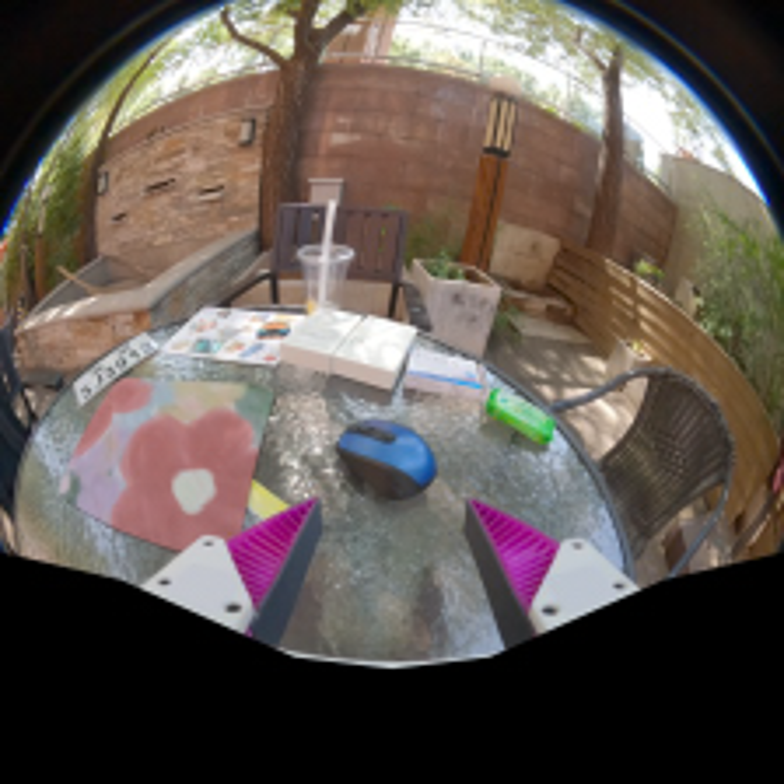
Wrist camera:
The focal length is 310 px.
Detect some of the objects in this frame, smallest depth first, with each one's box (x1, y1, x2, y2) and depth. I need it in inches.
- yellow paper: [248, 480, 287, 518], 8.9 in
- floral mouse pad: [60, 378, 273, 550], 9.0 in
- blue computer mouse: [336, 420, 438, 500], 9.6 in
- green plastic object: [486, 388, 556, 444], 12.8 in
- open white book: [280, 312, 416, 388], 14.8 in
- sticker sheet: [161, 308, 304, 364], 16.1 in
- clear plastic cup: [298, 245, 354, 315], 16.7 in
- brown wooden chair: [220, 203, 430, 332], 38.7 in
- white planter: [410, 259, 500, 357], 63.2 in
- white planter: [606, 340, 651, 406], 74.7 in

